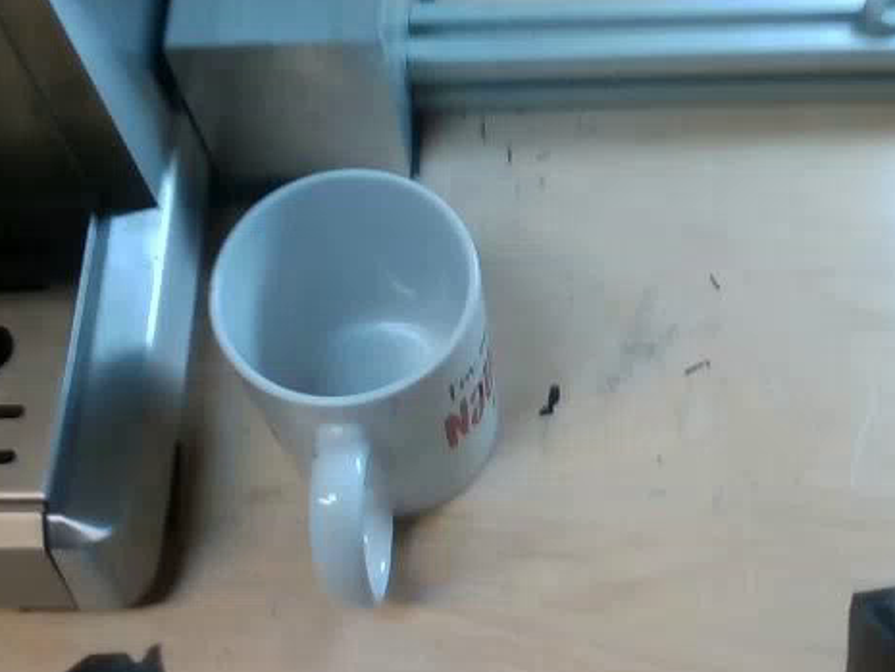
[request] Any idea how wide the mug is? A rough figure will do. Tell me briefly.
[reply] That'd be about 0.07 m.
[request] What is the real-world size of the mug at its longest? A rough figure will do. Tell me briefly.
[reply] I make the mug about 0.12 m.
[request] Depth of the drip tray from the viewer? A rough figure will do. Tell me briefly.
[reply] Maybe 0.38 m.
